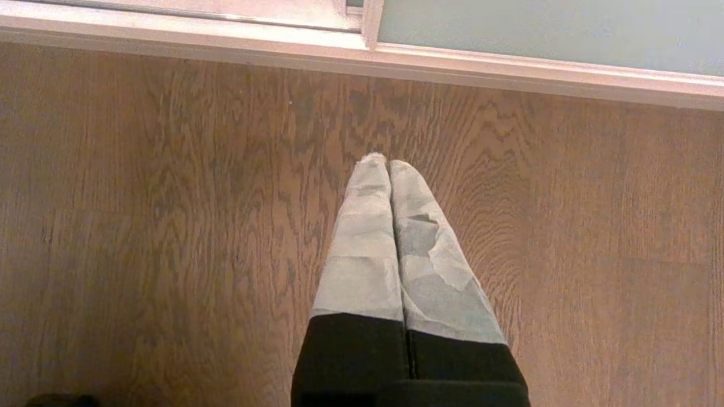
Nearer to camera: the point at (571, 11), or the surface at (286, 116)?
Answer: The point at (571, 11).
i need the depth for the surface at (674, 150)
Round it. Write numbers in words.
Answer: Sixty-one centimetres.
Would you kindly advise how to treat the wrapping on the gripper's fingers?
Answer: Please avoid scraping the fingers against rough edges, as the wrapping already looks worn and could peel further.
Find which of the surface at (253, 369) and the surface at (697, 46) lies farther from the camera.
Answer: The surface at (253, 369).
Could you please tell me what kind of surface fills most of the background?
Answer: It is a brown surface with a visible wood grain, which looks like flooring.
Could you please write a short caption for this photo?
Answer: A gripper with its tape-wrapped fingers closed points toward a pale frame with a sliding track.
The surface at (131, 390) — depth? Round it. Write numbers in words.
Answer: Fifty-five centimetres.
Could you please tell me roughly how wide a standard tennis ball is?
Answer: A standard tennis ball is about 6.7 centimetres in diameter.
